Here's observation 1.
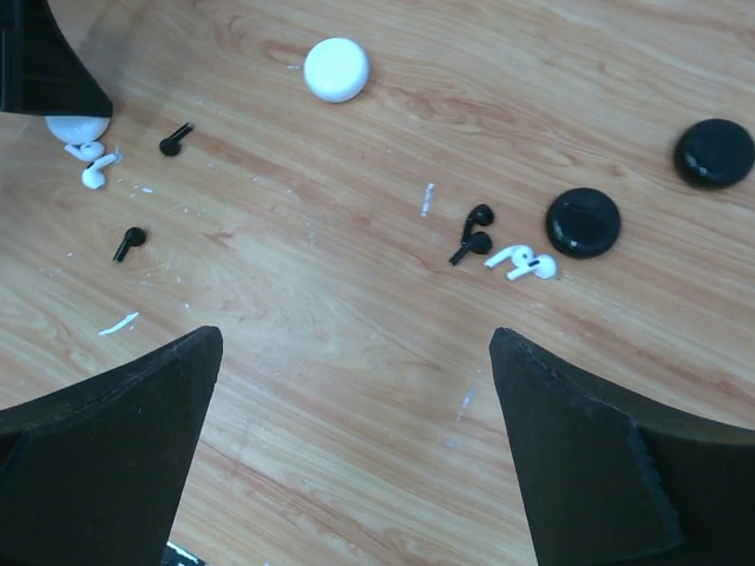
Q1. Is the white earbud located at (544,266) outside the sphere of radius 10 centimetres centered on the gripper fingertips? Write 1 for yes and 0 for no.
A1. 1

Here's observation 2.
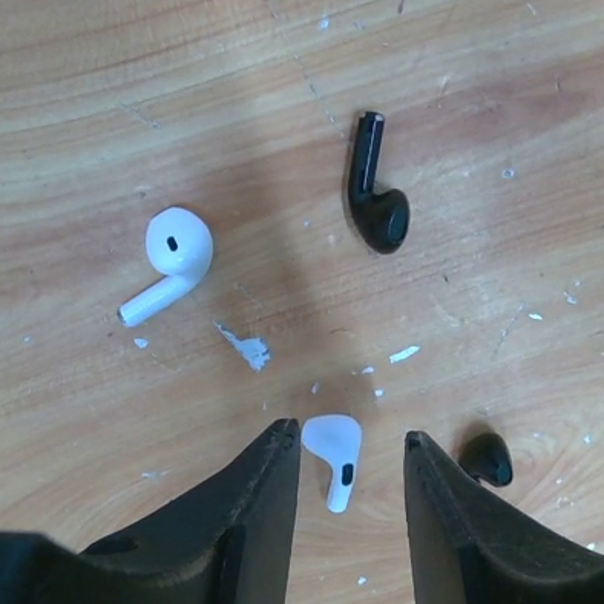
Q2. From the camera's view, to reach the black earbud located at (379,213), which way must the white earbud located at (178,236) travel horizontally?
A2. right

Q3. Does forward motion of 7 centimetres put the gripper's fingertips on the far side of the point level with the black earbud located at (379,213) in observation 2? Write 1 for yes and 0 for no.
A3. 1

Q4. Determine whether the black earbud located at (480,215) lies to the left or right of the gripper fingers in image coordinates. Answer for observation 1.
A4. right

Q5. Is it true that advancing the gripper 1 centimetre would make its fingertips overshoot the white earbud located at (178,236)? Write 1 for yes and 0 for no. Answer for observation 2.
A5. 0

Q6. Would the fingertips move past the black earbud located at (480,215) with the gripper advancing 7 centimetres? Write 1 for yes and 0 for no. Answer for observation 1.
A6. 0

